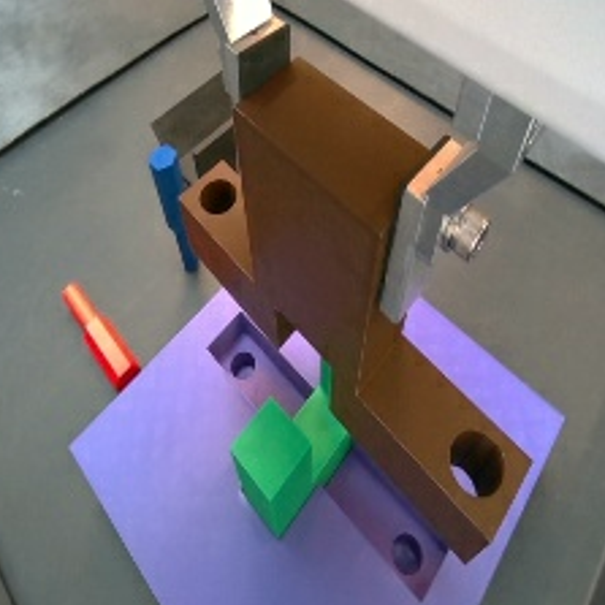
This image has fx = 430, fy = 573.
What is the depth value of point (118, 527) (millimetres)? That's 251 mm.
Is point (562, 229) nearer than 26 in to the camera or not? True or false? true
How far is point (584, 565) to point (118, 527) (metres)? That's roughly 0.303 m.
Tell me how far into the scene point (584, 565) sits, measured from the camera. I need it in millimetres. That's 284 mm.
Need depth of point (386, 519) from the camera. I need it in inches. Depth: 10.6 in.
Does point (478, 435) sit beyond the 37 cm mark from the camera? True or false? false
